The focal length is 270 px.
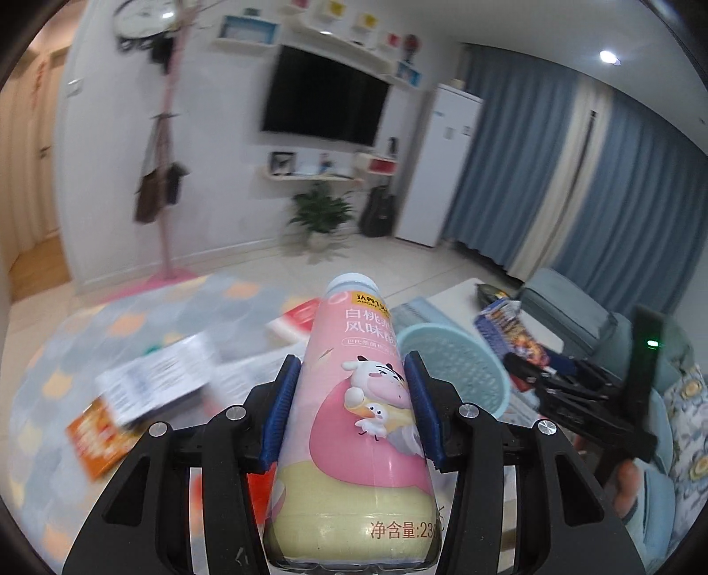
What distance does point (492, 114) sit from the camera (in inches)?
84.07

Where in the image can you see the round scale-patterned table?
(67,363)

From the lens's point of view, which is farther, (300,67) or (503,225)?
(503,225)

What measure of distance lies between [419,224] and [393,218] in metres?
0.291

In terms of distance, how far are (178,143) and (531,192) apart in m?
2.920

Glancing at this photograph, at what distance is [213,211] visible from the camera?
158.3cm

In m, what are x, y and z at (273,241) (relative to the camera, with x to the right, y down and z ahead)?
(-0.640, -0.410, 2.055)

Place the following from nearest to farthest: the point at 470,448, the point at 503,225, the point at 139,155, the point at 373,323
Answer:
the point at 470,448
the point at 373,323
the point at 139,155
the point at 503,225

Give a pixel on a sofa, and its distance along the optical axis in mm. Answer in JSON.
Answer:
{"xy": [575, 305], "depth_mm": 1534}

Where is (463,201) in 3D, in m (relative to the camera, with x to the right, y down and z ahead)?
(1.187, -1.001, 2.684)

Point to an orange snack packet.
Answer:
(95, 438)

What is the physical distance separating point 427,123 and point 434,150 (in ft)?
0.903

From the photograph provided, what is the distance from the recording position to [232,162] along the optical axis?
148.0 centimetres

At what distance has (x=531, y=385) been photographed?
0.183 metres

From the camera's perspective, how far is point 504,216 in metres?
2.396

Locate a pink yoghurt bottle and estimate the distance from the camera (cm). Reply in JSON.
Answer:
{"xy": [359, 412], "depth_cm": 8.0}

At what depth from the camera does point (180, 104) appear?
101.8 centimetres

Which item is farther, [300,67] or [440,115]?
[440,115]

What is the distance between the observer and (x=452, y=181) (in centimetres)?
239.1

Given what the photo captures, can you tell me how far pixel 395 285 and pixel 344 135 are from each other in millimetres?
1247

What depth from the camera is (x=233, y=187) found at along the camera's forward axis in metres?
1.594
